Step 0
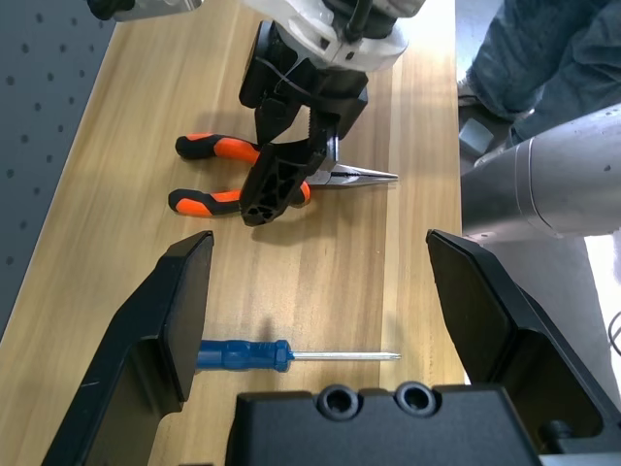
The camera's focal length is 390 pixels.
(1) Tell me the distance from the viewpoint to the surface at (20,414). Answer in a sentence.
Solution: It's about 9.3 in away.
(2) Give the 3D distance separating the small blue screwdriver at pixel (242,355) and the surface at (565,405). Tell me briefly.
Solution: Somewhere around 7.5 in.
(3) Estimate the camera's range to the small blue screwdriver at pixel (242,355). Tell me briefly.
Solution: Roughly 9.2 in.
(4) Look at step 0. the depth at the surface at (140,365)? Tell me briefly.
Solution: Close to 3.1 in.
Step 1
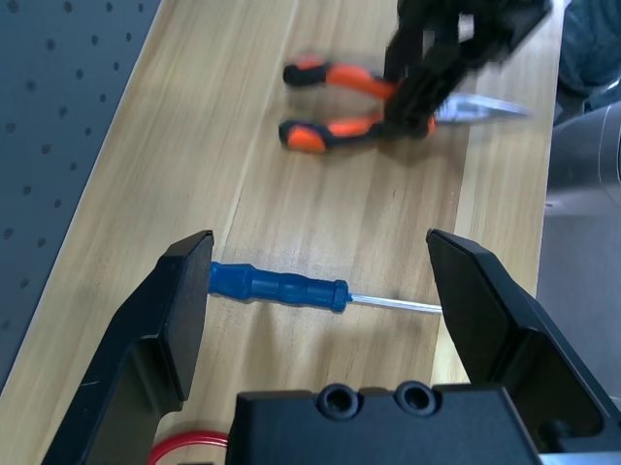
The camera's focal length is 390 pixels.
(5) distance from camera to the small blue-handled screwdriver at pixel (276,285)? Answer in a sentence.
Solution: I'd estimate 9.0 in.
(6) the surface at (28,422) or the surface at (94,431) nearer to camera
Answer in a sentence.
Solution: The surface at (94,431) sits closer.
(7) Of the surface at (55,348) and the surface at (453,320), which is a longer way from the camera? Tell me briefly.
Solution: The surface at (55,348).
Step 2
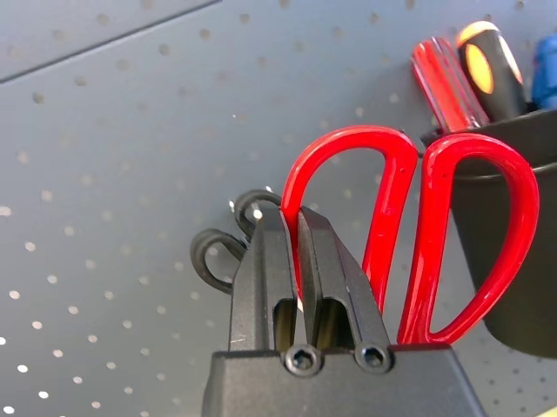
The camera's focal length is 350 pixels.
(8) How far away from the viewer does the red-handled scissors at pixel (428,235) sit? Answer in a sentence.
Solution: It's roughly 5.2 in from the lens.
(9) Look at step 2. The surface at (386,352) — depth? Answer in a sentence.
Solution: The surface at (386,352) sits about 2.8 in away.
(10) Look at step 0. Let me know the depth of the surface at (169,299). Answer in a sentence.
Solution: It's roughly 3.5 in from the lens.
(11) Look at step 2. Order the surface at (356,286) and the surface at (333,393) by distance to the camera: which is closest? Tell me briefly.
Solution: The surface at (333,393), by the look of it.
